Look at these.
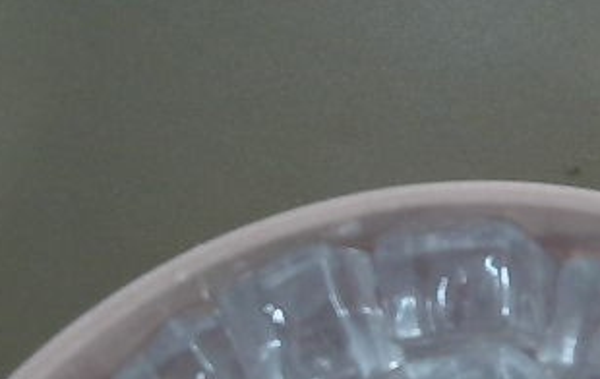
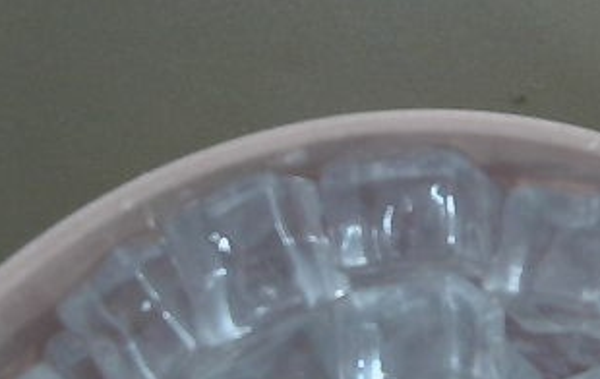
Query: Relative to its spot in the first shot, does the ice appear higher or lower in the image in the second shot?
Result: Higher
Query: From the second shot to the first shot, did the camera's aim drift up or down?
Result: Up
